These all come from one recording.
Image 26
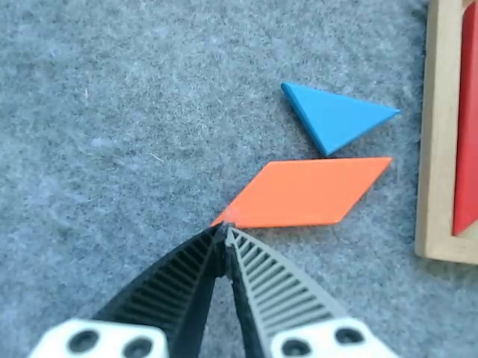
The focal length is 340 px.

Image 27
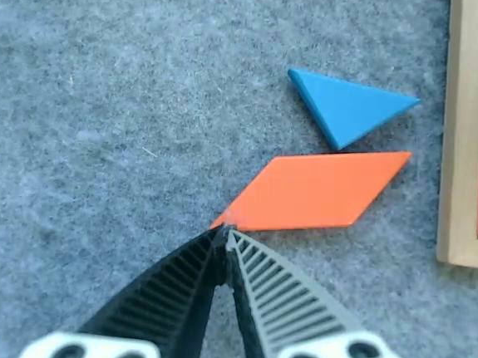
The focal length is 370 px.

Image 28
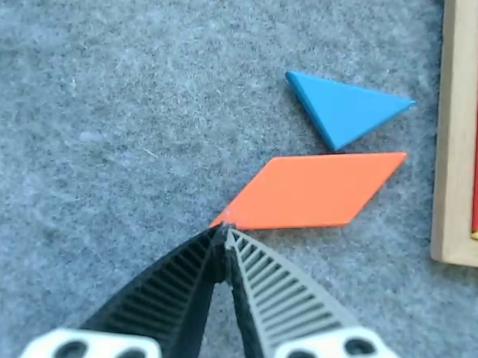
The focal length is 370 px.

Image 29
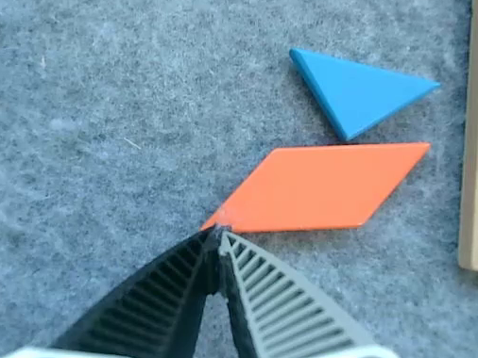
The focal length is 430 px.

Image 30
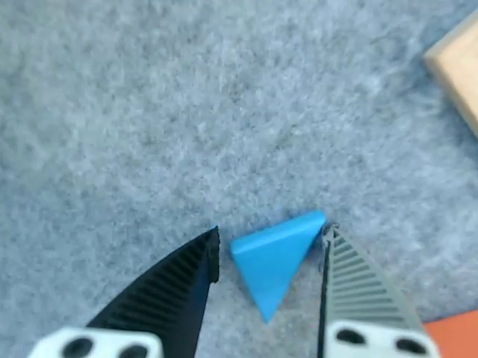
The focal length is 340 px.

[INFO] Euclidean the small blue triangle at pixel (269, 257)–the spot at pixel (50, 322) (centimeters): 9.7
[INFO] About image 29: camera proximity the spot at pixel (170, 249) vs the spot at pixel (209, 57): spot at pixel (170, 249)
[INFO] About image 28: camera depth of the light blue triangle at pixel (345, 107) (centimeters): 13.0
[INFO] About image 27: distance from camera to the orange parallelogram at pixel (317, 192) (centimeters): 12.7
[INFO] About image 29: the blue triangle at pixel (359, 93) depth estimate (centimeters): 13.0
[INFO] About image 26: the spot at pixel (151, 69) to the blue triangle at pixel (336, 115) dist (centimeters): 7.8
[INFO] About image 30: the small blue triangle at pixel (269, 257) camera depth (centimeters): 11.5
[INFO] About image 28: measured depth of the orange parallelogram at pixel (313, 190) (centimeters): 12.7
